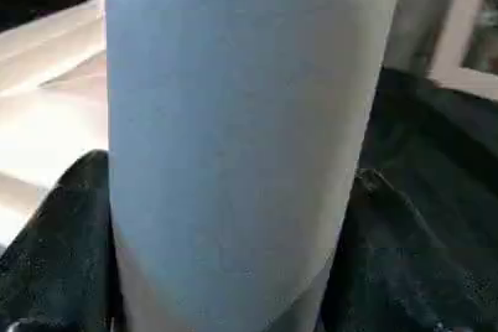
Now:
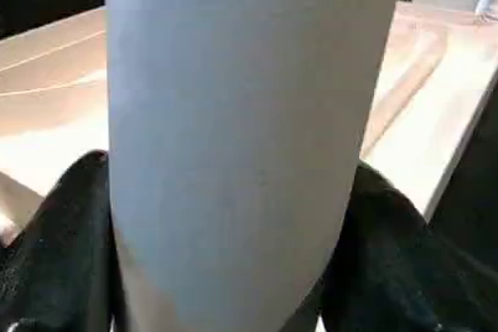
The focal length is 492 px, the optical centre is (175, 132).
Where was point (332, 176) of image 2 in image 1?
on the gripper
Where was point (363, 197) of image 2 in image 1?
on the gripper
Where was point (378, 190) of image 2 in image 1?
on the gripper
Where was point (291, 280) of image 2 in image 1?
on the gripper
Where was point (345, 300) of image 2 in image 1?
on the gripper
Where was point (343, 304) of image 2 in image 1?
on the gripper
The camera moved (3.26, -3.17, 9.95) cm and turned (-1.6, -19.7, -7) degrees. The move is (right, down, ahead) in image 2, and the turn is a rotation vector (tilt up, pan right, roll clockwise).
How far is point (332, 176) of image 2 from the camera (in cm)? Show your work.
Same point in image 1: it moves with the camera, so can't triangulate
Depth by eye ≈ 6.2 cm
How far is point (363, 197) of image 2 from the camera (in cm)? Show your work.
Same point in image 1: it moves with the camera, so can't triangulate
Depth by eye ≈ 7.2 cm
